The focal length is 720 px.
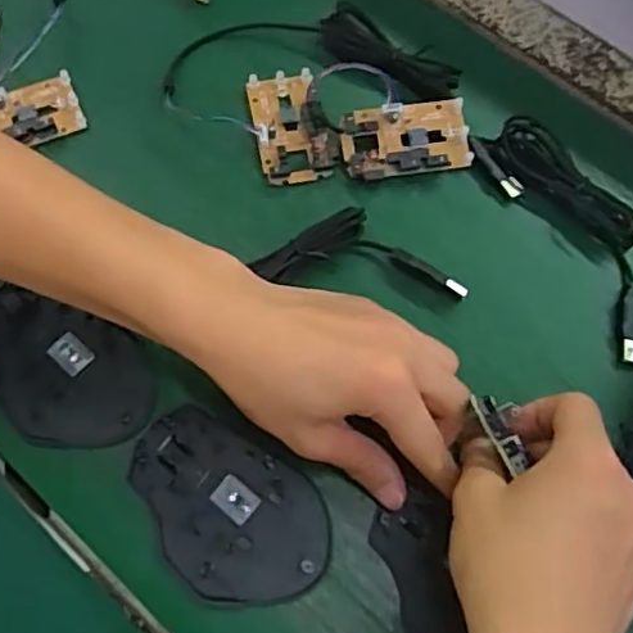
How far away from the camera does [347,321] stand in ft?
1.13

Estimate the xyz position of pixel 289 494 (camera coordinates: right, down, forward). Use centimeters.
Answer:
(-1.4, 9.0, 37.7)

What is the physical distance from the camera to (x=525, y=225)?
447 mm

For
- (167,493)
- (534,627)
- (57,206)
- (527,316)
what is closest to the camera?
(534,627)

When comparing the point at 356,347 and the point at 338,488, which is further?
the point at 338,488

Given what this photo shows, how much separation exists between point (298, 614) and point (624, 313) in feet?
0.79

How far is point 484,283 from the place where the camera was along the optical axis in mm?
441

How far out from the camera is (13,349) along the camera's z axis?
1.299 ft

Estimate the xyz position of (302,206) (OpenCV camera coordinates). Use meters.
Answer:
(-0.009, -0.068, 0.442)

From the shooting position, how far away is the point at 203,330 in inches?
12.72

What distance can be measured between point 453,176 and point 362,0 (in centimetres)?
14.8

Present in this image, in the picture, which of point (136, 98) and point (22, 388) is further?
point (136, 98)

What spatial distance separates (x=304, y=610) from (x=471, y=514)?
0.10 m

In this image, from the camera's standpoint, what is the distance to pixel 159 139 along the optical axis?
45.3 cm

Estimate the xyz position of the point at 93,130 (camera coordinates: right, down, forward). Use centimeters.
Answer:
(-14.2, -11.9, 45.2)

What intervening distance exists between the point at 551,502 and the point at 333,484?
0.12m

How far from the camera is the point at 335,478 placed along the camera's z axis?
38.1cm

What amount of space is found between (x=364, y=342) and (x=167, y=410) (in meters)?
0.12

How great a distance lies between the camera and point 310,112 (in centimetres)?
45.2

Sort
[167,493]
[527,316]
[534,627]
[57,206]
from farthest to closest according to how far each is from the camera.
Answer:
[527,316] → [167,493] → [57,206] → [534,627]

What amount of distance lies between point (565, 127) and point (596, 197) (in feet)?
0.22

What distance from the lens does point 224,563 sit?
36.5cm

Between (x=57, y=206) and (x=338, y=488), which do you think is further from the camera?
(x=338, y=488)
